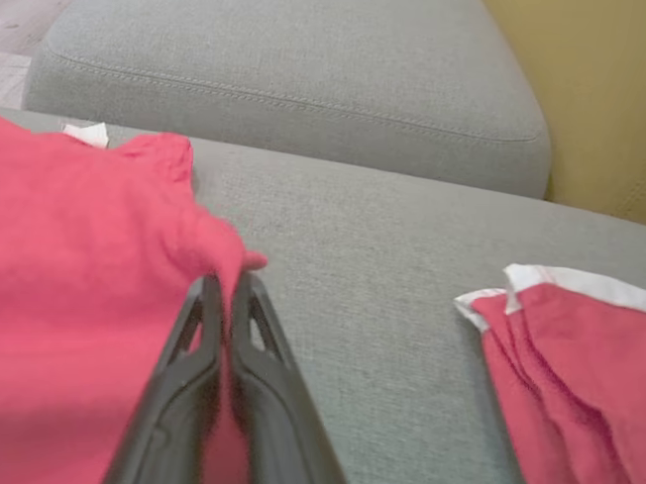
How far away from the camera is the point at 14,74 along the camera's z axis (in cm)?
96.4

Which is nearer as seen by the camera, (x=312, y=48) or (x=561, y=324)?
(x=561, y=324)

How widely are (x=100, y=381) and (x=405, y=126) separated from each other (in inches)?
16.70

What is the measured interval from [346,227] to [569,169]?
366mm

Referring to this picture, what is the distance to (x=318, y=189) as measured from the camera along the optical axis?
31.8 centimetres

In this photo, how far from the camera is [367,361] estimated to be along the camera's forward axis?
21.9cm

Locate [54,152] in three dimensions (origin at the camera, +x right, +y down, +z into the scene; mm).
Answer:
(-92, -31, 156)

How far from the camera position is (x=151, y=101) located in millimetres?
460

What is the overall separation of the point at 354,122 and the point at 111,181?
1.188 ft

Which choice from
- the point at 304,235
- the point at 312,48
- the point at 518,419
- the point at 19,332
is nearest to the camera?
the point at 19,332

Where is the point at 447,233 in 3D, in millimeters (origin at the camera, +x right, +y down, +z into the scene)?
(72, -5, 314)

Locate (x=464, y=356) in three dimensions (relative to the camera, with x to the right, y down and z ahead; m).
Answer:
(0.062, 0.052, 0.237)

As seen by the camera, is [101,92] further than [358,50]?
No

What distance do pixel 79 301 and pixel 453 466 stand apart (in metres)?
0.150

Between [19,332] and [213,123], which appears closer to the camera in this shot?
[19,332]

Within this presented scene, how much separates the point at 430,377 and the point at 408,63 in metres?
0.391

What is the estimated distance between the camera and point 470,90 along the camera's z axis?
0.534 meters

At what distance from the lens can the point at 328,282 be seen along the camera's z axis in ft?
0.813

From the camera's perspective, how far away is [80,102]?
455 mm

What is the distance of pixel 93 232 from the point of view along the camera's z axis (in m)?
0.138

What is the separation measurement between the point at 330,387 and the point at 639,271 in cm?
24.2

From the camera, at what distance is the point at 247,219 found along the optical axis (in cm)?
26.9

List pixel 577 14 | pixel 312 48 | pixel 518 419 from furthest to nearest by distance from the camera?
pixel 577 14, pixel 312 48, pixel 518 419
